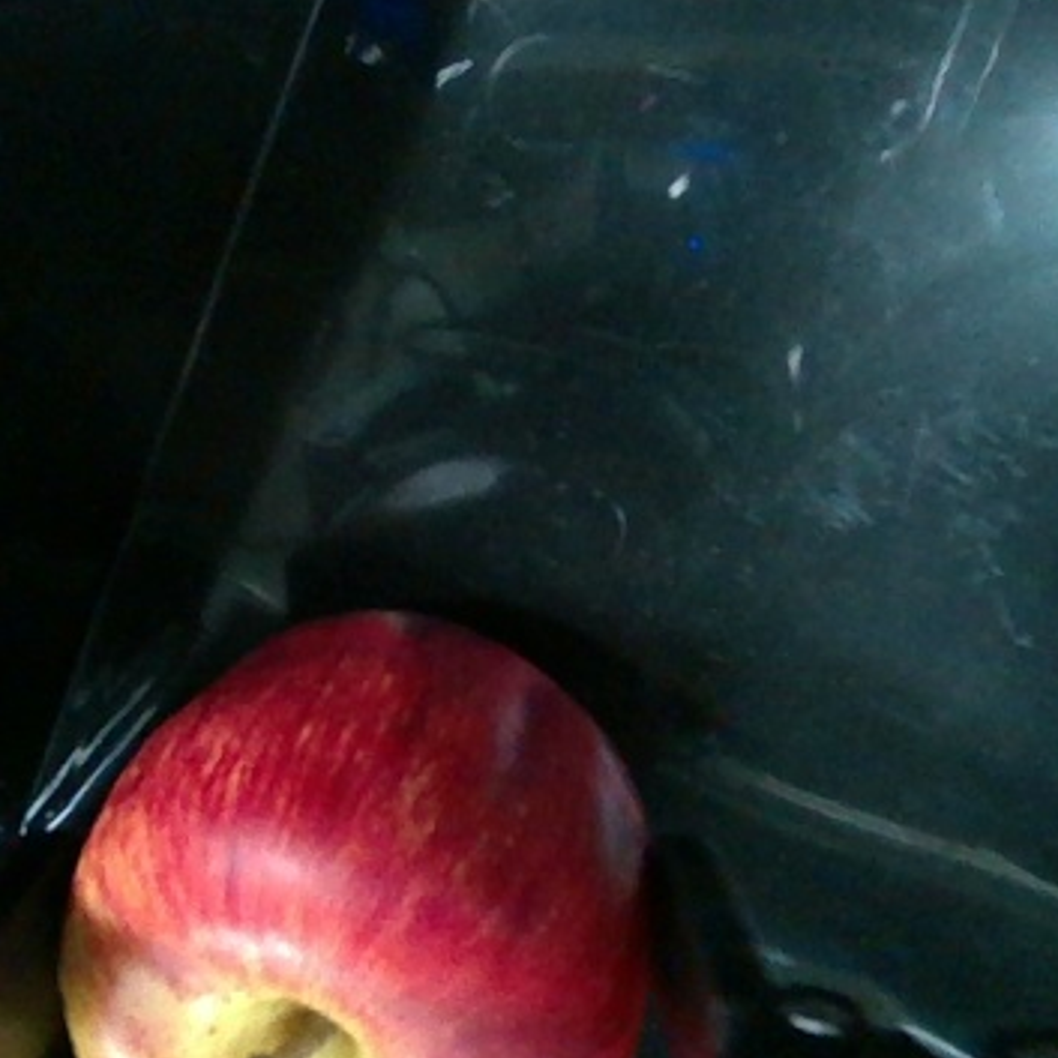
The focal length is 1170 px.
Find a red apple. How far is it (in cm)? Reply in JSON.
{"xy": [373, 858], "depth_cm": 12.2}
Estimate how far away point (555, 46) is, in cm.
14.7
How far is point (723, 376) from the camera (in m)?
0.15
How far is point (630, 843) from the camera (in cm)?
14.0
